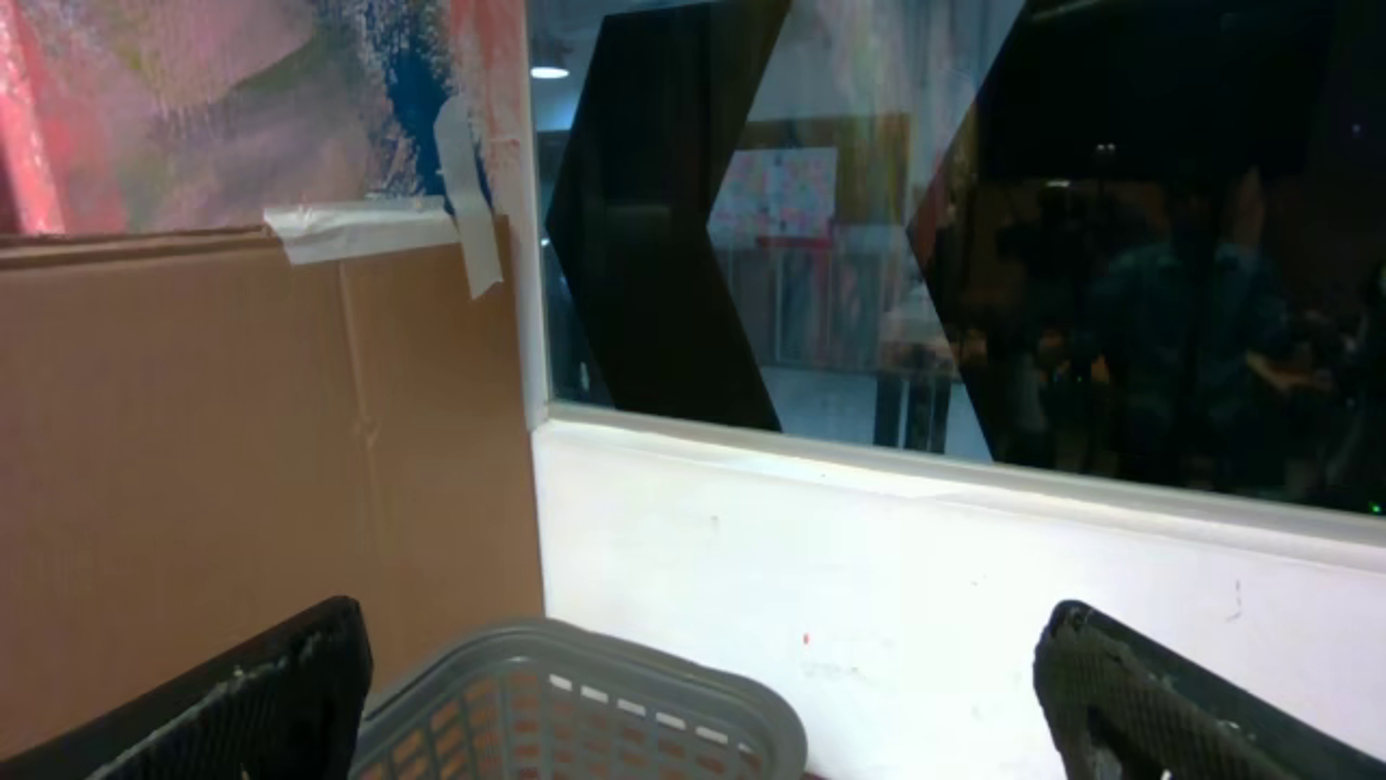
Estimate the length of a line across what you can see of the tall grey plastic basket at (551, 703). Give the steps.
Actual span ≈ 28.8 cm
Opposite edges: (384, 700), (782, 700)
Span in the image = 782 − 384 = 398 px
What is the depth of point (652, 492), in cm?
80.2
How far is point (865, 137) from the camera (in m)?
0.647
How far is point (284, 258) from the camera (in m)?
0.551
